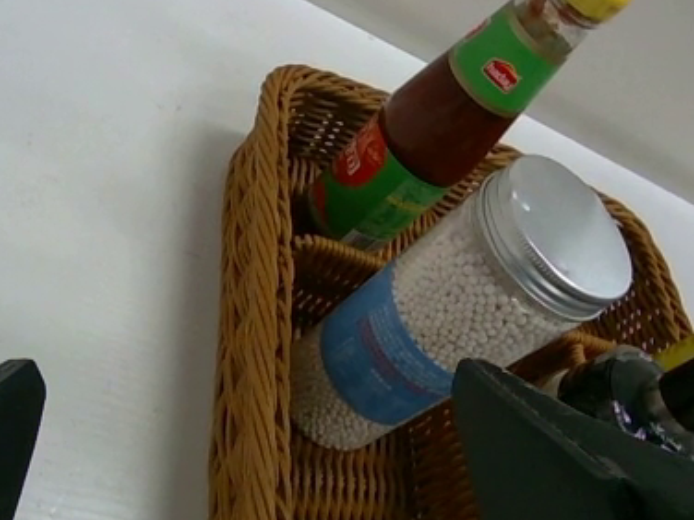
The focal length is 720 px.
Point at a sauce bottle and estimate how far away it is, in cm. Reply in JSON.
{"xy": [442, 120], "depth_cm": 31.1}
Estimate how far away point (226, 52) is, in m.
0.460
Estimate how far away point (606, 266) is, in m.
0.235
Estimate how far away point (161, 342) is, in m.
0.328
